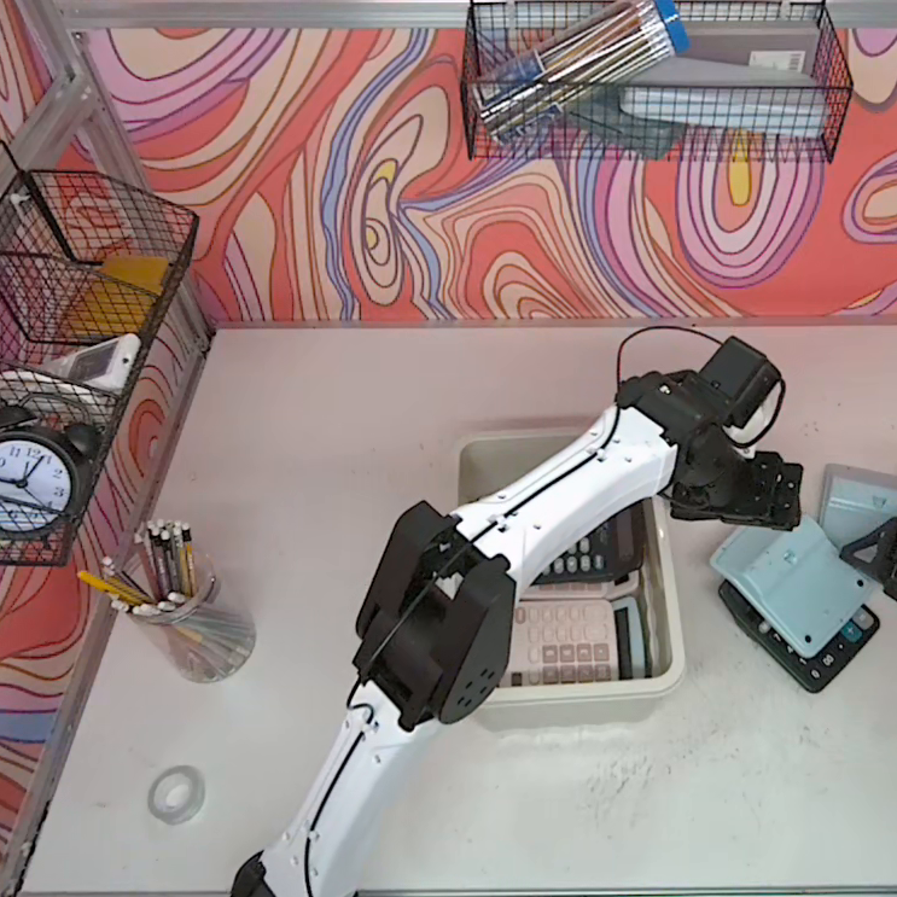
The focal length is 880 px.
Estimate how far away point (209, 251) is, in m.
1.17
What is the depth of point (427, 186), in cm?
110.2
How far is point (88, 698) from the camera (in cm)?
91.4
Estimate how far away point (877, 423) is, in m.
1.11
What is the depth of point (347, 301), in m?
1.23
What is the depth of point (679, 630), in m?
0.79
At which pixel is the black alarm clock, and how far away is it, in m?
(24, 473), 0.687 m
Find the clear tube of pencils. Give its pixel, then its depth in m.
(644, 27), 0.792 m
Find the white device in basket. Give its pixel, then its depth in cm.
(103, 362), 74.3 cm
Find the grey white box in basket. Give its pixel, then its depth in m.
(756, 76), 0.900 m
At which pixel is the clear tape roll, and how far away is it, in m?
(178, 792), 0.836 m
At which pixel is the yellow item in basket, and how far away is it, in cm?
(120, 298), 79.3 cm
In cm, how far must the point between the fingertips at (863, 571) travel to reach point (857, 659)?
9.1
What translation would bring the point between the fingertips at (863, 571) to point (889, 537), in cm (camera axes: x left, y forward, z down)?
0.1, -7.8, -4.7
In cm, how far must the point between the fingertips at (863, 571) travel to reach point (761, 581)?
11.5
